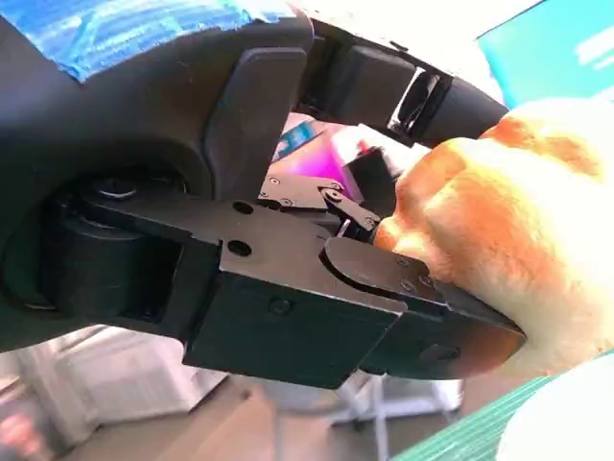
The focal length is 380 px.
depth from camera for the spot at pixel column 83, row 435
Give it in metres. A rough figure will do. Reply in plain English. Roughly 2.52 m from the viewpoint.
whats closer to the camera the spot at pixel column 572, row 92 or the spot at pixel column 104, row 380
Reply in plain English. That would be the spot at pixel column 572, row 92.
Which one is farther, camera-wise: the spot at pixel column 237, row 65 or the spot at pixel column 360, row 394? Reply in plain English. I think the spot at pixel column 360, row 394.
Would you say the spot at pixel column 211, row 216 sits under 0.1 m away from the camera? Yes.
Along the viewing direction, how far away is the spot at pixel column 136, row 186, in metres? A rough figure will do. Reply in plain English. Roughly 0.06 m.
